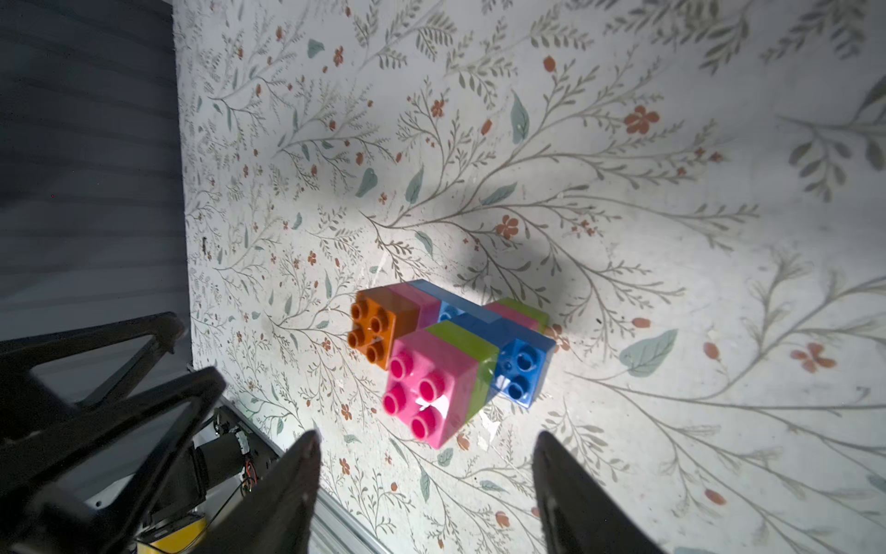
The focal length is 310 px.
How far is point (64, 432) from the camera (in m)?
0.11
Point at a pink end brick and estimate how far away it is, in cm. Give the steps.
Location: (432, 372)
Edges: (388, 379), (470, 399)
Span in the image = √((470 - 388)² + (399 - 379)²) = 84 px
Actual span ≈ 3.5 cm
Depth = focal length × actual span / span in the image = 310 × 3.5 / 84 = 12.9 cm
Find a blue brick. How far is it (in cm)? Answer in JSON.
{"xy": [453, 304], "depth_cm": 17.9}
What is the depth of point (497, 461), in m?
0.24
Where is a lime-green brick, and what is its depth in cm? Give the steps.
Location: (518, 306)
Edges: (507, 298), (547, 326)
Span in the image = √((547 - 507)² + (326 - 298)²) = 49 px
Actual span ≈ 3.1 cm
Depth = focal length × actual span / span in the image = 310 × 3.1 / 49 = 19.6 cm
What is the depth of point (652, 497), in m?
0.18
